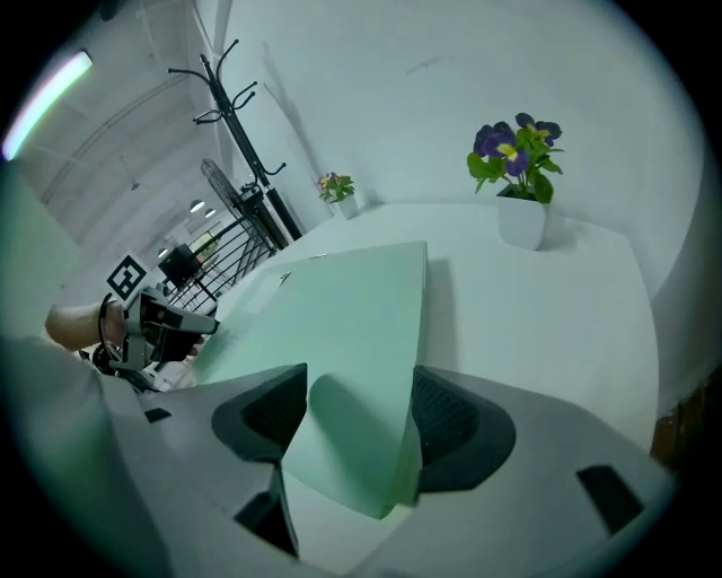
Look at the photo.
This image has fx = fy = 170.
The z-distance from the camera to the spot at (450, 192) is 33.8 cm.
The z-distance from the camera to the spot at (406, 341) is 10.1 cm.
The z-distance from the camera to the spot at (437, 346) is 14.3 cm.
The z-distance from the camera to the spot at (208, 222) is 438.4 cm.
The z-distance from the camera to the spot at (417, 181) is 38.3 cm.
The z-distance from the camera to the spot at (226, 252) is 285.8 cm.
